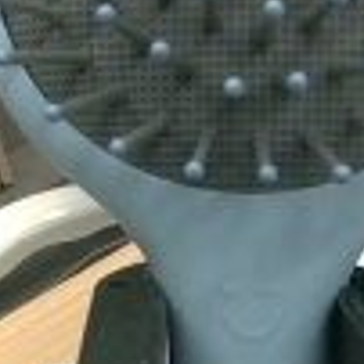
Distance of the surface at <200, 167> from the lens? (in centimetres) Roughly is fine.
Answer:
9
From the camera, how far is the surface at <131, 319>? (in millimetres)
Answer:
91
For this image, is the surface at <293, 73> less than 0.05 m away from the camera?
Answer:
No
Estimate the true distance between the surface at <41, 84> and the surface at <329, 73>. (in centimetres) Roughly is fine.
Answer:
3
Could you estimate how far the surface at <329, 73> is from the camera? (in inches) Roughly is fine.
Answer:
3
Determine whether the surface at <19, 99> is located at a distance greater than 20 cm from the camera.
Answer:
No
